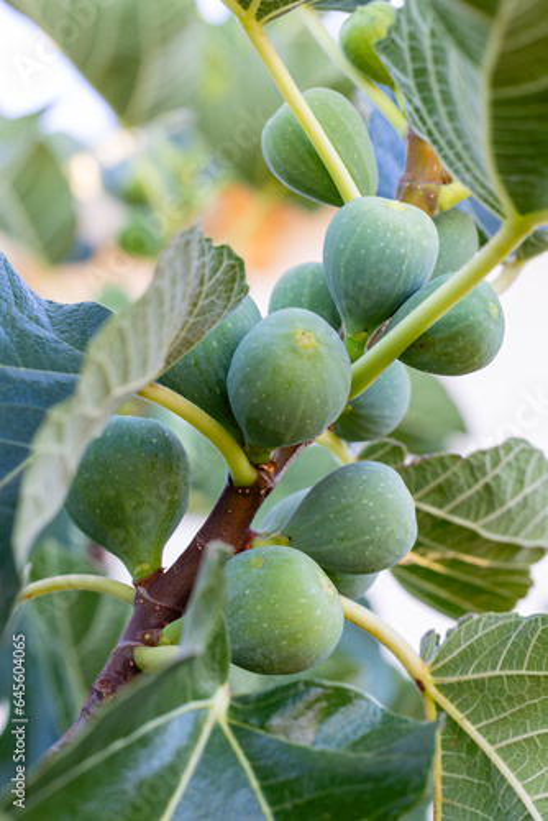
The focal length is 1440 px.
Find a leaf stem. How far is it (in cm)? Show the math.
Position in the image: (411, 669)
Endpoints: (343, 596), (440, 820)
Size in pixels = √((440 − 343)² + (820 − 596)²) = 244 px
Physical size ≈ 7.6 cm
Depth = focal length × physical size / size in pixels = 1440 × 7.6 / 244 = 44.9 cm
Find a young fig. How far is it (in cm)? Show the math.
Position in the image: (132, 491)
Endpoints: (133, 578), (137, 417)
Size in pixels = √((137 − 133)² + (578 − 417)²) = 161 px
Physical size ≈ 4.8 cm
Depth = focal length × physical size / size in pixels = 1440 × 4.8 / 161 = 42.9 cm
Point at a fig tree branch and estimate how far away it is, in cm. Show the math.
Position in the image: (179, 583)
Endpoints: (48, 754), (294, 445)
Size in pixels = √((294 − 48)² + (754 − 445)²) = 395 px
Physical size ≈ 11.4 cm
Depth = focal length × physical size / size in pixels = 1440 × 11.4 / 395 = 41.6 cm
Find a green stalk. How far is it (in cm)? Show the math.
Position in the image: (301, 109)
Endpoints: (240, 15), (355, 197)
Size in pixels = √((355 − 240)² + (197 − 15)²) = 215 px
Physical size ≈ 6.6 cm
Depth = focal length × physical size / size in pixels = 1440 × 6.6 / 215 = 44.2 cm
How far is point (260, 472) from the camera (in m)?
0.423
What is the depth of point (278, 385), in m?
0.388
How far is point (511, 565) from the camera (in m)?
0.560
